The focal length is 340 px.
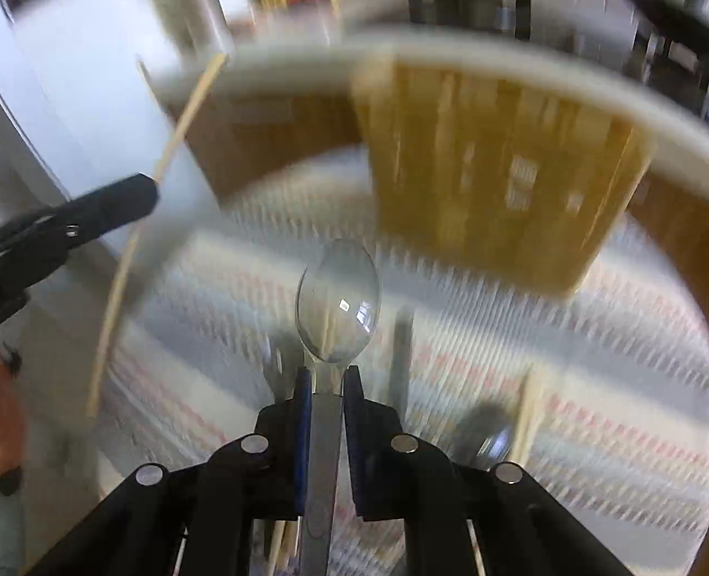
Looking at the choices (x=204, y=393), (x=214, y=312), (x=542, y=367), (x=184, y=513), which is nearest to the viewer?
(x=184, y=513)

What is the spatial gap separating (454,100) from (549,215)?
0.265ft

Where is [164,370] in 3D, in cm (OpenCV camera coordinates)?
(-15.3, 6.7, 23.8)

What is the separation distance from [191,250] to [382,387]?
0.225m

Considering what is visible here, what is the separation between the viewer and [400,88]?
153 mm

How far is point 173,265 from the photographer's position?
0.299 metres

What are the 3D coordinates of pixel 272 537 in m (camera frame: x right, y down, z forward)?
(-0.047, 0.151, 0.161)

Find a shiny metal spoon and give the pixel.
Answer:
(337,300)

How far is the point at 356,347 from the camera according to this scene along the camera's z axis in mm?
155

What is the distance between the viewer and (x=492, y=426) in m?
0.185

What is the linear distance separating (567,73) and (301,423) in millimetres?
345

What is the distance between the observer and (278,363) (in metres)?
0.230

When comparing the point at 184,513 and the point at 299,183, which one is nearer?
the point at 184,513

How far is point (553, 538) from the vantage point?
0.046 metres

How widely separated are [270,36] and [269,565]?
0.555 metres

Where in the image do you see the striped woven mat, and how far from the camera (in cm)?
(605,369), 18.8 cm

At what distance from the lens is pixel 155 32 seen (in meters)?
0.372

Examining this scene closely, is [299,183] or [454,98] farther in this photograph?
[299,183]

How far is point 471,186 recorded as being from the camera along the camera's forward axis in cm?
18.2
